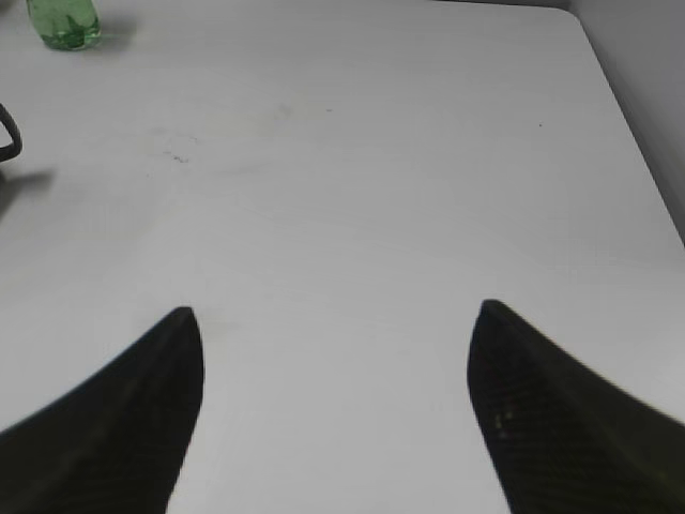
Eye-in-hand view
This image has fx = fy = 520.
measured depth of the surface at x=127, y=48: 53.8cm
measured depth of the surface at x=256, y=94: 50.1cm
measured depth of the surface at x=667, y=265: 39.6cm
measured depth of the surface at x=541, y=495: 8.8cm
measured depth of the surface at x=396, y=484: 29.4cm
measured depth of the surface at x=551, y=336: 35.6cm
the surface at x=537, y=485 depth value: 8.9cm
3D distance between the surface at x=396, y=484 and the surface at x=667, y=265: 26.3cm
